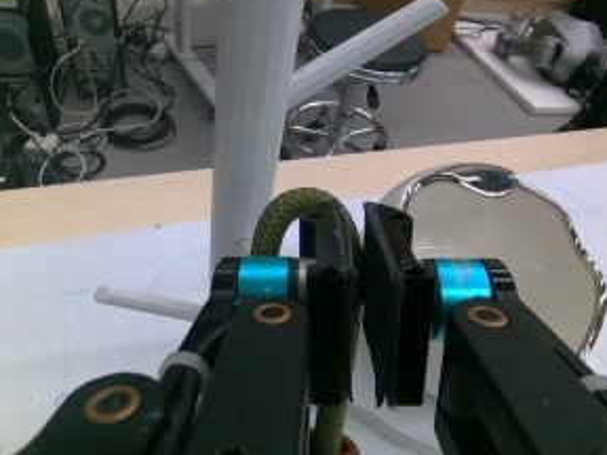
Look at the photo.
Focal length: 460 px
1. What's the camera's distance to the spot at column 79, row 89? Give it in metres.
1.48
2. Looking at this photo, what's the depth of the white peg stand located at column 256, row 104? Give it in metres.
0.12
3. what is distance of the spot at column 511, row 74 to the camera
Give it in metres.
2.14
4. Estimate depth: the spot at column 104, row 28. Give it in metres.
1.36
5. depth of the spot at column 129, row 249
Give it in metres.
0.32
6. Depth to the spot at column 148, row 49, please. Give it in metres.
1.72
